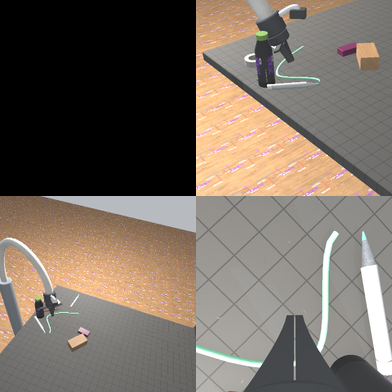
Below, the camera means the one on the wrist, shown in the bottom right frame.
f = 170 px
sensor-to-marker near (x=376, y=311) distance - 6 inches
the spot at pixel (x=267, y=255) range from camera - 6 inches
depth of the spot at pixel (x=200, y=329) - 6 inches
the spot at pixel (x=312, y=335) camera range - 6 inches
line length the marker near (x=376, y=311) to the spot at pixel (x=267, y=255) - 4 inches
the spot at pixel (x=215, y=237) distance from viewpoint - 6 inches
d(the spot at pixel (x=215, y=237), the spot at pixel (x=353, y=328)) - 6 inches
